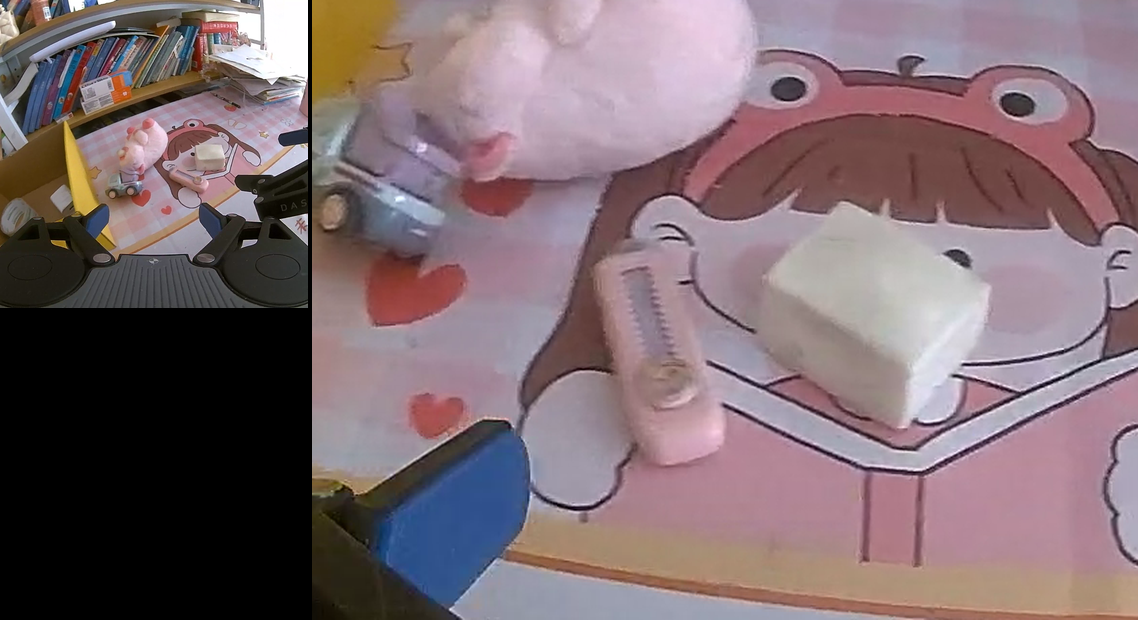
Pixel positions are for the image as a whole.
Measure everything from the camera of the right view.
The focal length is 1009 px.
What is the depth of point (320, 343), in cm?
28.1
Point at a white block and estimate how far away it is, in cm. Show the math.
Position in the image: (877, 326)
Edges: (785, 253), (957, 372)
Span in pixels = √((957 - 785)² + (372 - 253)²) = 209 px
Physical span ≈ 5.8 cm
Depth = focal length × physical span / span in pixels = 1009 × 5.8 / 209 = 28.0 cm
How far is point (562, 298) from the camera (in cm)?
30.2
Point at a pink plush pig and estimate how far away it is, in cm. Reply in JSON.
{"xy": [588, 69], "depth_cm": 30.0}
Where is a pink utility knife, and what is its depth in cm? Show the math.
Position in the image: (663, 374)
Edges: (612, 367), (701, 345)
Span in pixels = √((701 - 612)² + (367 - 345)²) = 92 px
Physical span ≈ 2.6 cm
Depth = focal length × physical span / span in pixels = 1009 × 2.6 / 92 = 28.5 cm
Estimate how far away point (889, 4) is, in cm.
42.7
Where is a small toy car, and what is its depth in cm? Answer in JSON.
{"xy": [359, 185], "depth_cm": 27.4}
